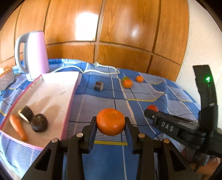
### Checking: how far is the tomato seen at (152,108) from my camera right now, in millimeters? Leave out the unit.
168

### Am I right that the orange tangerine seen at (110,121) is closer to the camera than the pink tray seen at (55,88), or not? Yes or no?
Yes

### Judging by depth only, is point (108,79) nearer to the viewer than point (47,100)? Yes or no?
No

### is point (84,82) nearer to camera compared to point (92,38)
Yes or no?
Yes

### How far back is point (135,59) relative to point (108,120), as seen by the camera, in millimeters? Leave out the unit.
424

